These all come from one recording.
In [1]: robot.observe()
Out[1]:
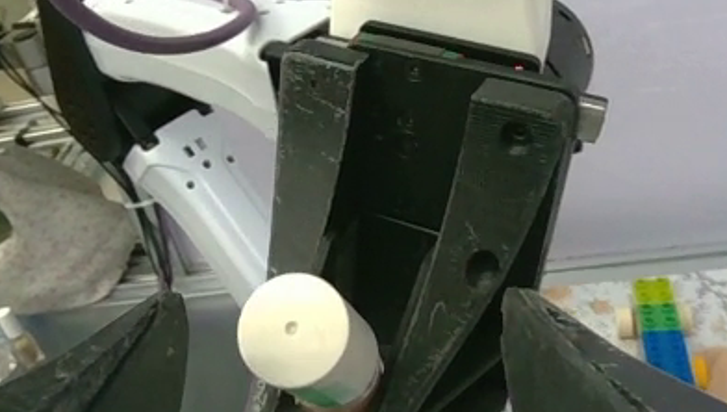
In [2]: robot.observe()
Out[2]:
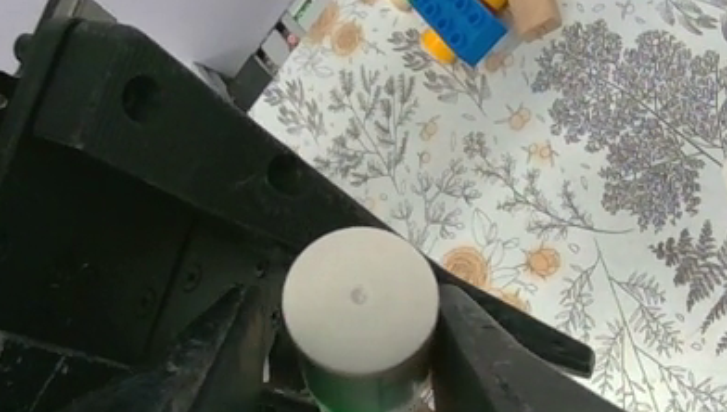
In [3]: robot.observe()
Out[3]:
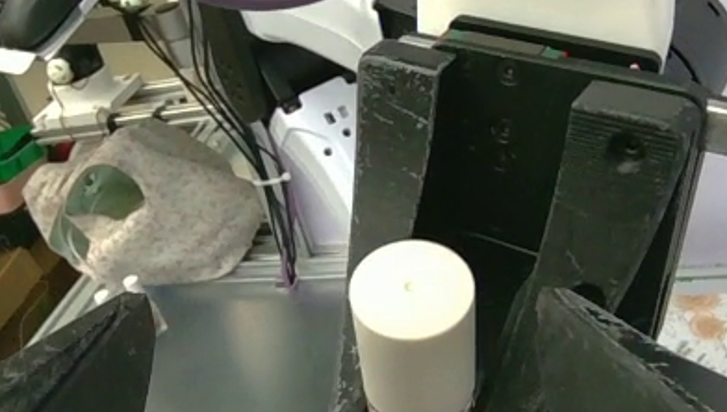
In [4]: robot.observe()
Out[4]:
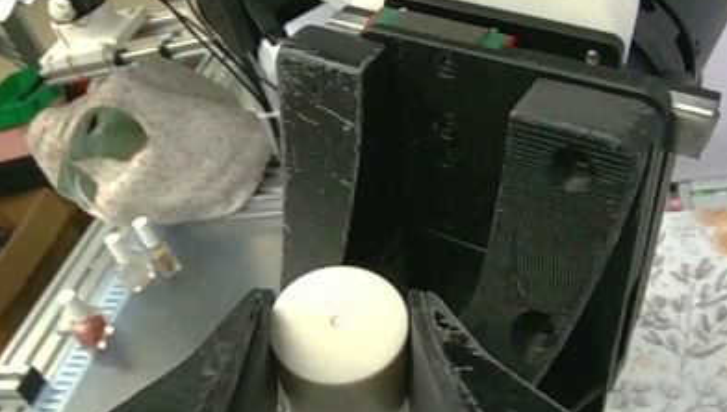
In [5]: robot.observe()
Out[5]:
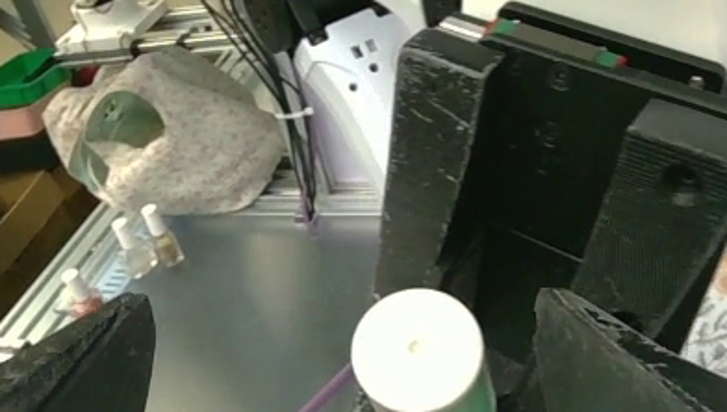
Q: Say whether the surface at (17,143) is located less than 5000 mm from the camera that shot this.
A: yes
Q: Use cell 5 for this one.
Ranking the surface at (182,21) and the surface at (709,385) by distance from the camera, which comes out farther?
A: surface at (182,21)
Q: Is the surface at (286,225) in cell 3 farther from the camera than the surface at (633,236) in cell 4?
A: yes
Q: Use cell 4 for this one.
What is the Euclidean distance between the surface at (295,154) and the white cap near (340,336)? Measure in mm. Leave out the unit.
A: 49
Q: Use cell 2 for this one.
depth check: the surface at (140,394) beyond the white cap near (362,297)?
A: no
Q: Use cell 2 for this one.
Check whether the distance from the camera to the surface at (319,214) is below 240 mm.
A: yes
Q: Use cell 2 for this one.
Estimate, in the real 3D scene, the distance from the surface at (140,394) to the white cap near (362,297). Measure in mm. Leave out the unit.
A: 38
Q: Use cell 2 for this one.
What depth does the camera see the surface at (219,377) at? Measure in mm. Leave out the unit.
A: 105
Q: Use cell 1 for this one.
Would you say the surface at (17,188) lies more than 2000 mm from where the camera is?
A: no
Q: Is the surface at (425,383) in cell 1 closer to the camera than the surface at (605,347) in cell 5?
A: no
